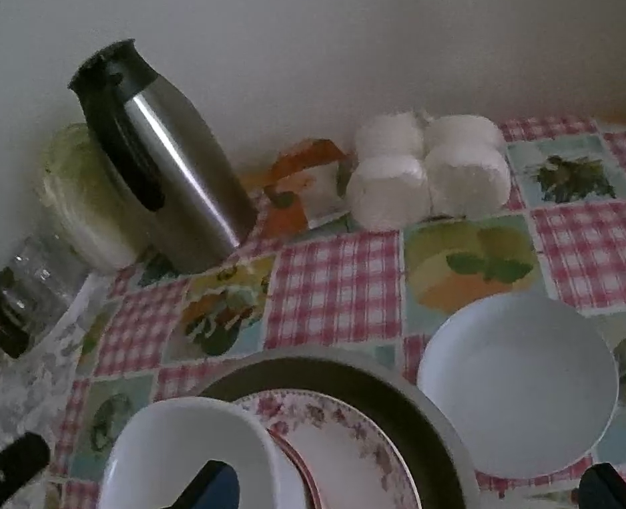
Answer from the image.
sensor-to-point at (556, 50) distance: 16.2 inches
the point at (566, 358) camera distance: 8.1 inches
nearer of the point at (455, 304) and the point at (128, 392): the point at (455, 304)
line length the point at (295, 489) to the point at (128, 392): 12.4 inches
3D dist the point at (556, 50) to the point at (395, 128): 10.1 inches
